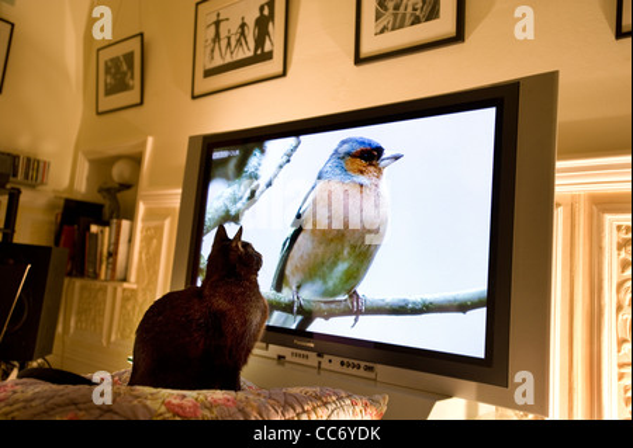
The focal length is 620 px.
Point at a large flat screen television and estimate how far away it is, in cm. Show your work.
Pixel: (397, 236)
Edges: (183, 194), (549, 267)
Size in pixels = √((549 - 183)² + (267 - 194)²) = 373 px
True size ≈ 89.8 cm
Depth = focal length × true size / size in pixels = 620 × 89.8 / 373 = 149.3 cm
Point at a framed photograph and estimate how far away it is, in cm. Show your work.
Pixel: (120, 75)
Edges: (111, 111), (130, 37)
Size in pixels = √((130 - 111)² + (111 - 37)²) = 76 px
True size ≈ 34.6 cm
Depth = focal length × true size / size in pixels = 620 × 34.6 / 76 = 282.3 cm
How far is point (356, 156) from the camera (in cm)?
160.0
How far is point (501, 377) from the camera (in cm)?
131.9
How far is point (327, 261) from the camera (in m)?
1.577
